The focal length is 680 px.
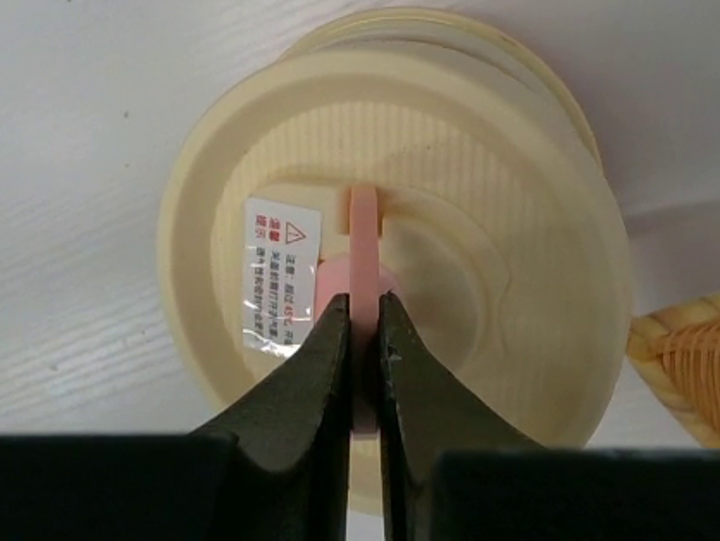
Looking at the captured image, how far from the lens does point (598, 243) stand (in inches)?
5.42

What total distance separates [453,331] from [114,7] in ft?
0.613

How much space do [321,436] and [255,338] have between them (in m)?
0.094

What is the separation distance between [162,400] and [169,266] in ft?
0.534

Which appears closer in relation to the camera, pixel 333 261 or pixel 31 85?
pixel 333 261

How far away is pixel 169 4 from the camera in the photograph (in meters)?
0.243

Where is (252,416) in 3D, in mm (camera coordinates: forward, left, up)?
(85, 13, -18)

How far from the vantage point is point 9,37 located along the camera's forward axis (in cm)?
26.7

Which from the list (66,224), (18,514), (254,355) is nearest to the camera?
(18,514)

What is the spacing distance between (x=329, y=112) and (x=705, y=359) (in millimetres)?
147

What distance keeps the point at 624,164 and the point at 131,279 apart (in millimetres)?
204

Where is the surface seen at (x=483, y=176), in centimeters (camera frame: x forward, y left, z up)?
(14.0, -2.6, 2.0)

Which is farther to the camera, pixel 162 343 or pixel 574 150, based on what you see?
pixel 162 343

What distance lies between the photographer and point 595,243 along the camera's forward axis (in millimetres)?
138

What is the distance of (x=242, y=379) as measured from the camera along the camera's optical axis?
178 millimetres

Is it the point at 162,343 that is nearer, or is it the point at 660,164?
the point at 660,164

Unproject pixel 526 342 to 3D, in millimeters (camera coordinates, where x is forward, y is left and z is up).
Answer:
(152, -37, -16)

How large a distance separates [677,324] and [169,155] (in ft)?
0.629

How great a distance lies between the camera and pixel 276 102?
0.146 metres

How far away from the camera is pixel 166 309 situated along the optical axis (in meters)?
0.174

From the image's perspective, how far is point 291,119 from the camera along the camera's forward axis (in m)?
0.149

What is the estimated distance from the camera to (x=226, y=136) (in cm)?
15.3

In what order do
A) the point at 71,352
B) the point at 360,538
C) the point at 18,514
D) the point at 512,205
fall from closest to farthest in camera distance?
1. the point at 18,514
2. the point at 360,538
3. the point at 512,205
4. the point at 71,352
